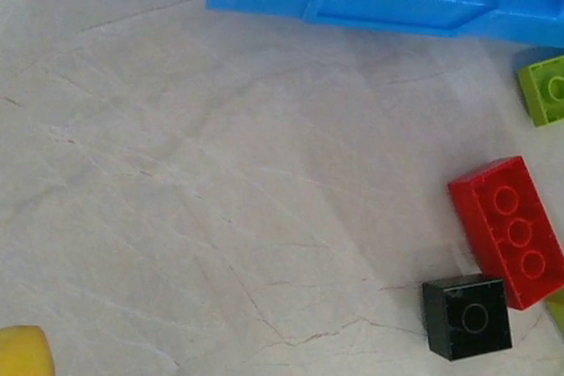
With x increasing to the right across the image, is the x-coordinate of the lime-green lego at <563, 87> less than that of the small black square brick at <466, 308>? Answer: no
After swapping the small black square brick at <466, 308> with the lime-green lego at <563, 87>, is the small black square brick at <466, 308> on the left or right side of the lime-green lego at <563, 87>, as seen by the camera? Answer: right
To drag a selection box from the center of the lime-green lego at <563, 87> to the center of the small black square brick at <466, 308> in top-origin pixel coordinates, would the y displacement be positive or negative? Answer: positive
